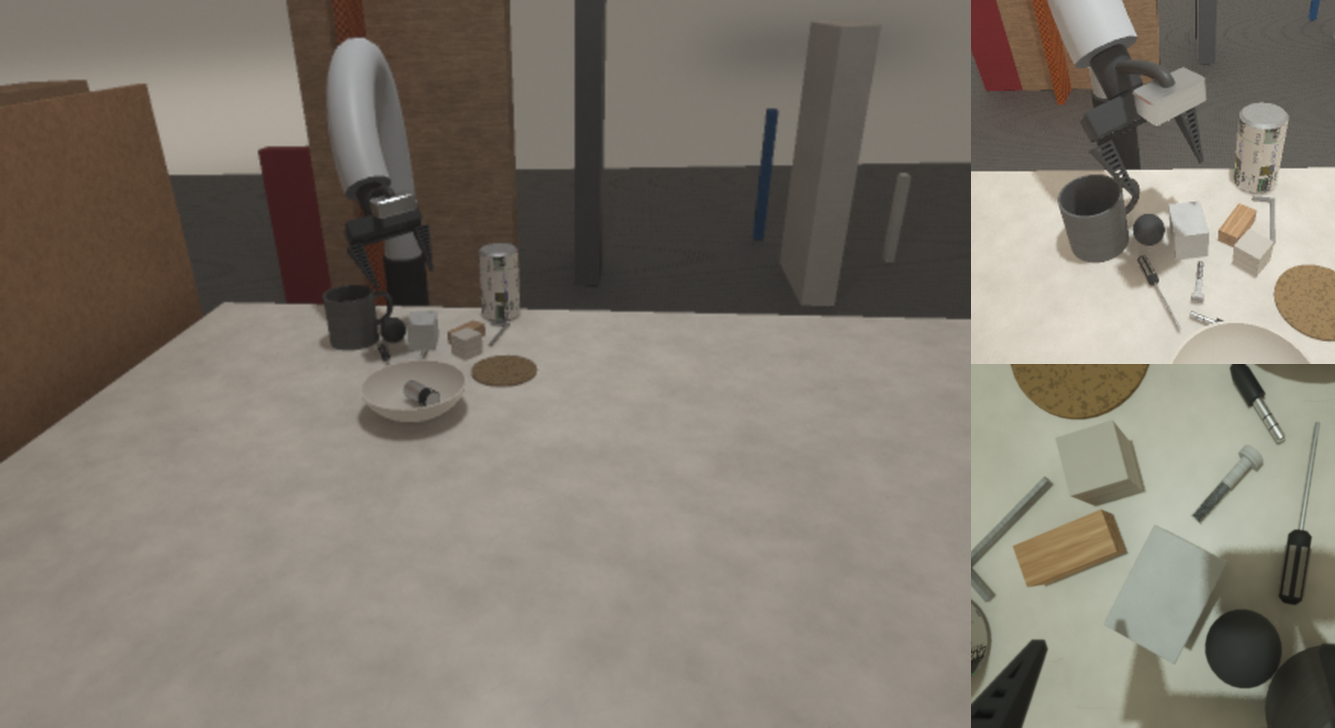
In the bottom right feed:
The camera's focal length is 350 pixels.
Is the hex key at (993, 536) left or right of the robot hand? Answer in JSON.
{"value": "left"}
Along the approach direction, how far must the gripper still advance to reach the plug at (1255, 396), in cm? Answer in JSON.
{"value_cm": 15.3}
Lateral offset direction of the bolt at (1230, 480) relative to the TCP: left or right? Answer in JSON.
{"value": "right"}
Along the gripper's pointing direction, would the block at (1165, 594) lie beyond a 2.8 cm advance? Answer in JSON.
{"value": true}
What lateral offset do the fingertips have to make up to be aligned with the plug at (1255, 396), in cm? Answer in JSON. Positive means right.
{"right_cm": 4.2}
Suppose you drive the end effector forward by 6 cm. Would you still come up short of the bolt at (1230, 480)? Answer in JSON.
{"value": true}
